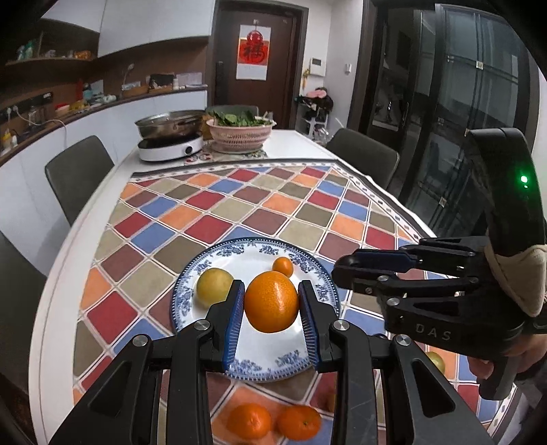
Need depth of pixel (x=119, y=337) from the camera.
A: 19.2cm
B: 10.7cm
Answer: A
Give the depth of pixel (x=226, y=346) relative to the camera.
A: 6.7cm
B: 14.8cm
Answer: A
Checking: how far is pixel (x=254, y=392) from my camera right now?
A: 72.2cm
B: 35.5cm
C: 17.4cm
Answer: C
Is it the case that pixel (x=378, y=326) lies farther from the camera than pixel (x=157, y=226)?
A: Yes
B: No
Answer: B
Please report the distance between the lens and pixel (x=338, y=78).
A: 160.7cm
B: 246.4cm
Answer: A
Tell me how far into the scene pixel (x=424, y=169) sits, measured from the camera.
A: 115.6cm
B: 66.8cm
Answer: A
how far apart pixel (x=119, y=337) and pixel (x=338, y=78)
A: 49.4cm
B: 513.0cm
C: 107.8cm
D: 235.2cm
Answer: D
